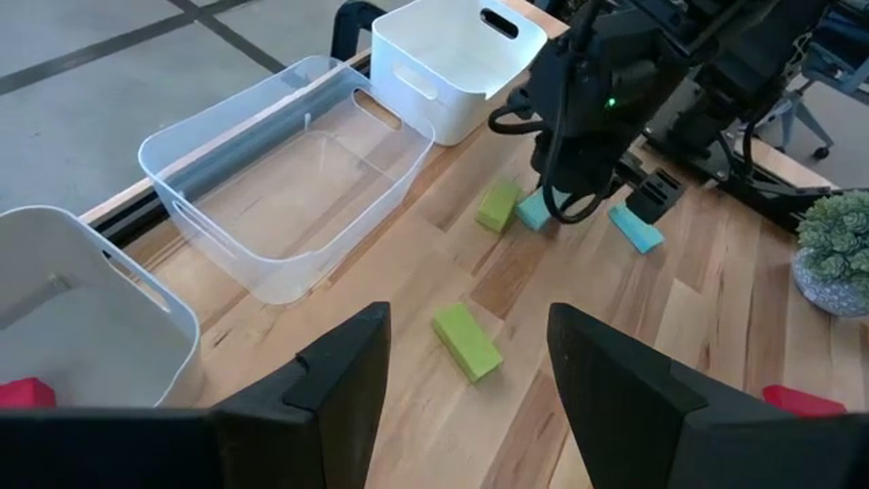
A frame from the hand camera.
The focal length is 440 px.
Q1. From the camera's angle, does the yellow-green block at pixel [466, 340] head right if it's pushed at the red block at pixel [25, 393]?
A1. No.

Q2. Counting the red block at pixel [25, 393] and the yellow-green block at pixel [466, 340], how many lie further right in the image than the yellow-green block at pixel [466, 340]: one or none?
A2. None.

